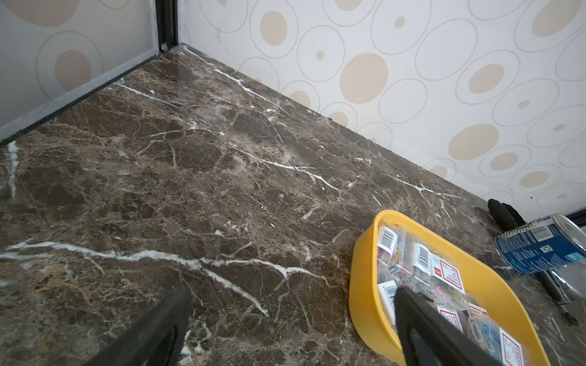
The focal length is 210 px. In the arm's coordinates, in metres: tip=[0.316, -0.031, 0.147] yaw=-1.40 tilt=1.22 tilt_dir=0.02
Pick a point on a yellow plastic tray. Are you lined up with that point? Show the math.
Yellow plastic tray: at (485, 284)
Spot straight below the gripper: (233, 336)
Error right in the picture ~ 0.353 m
Error up in the picture ~ 0.069 m
Picture right, in the arm's axes = (cos(yaw), sin(yaw)) = (cos(-1.40), sin(-1.40)) = (0.170, -0.985)
Picture up, in the arm's axes = (-sin(yaw), cos(yaw)) = (0.985, 0.170)
Move = error right * picture right + error up * picture up = 0.353 * (0.170, -0.985) + 0.069 * (0.985, 0.170) = (0.128, -0.336) m
Target = tip + move = (0.316, -0.031) + (0.128, -0.336) = (0.444, -0.367) m
Distance to move = sqrt(0.128**2 + (-0.336)**2) = 0.360 m
Lined up (within 0.02 m)? 0.360 >= 0.02, so no
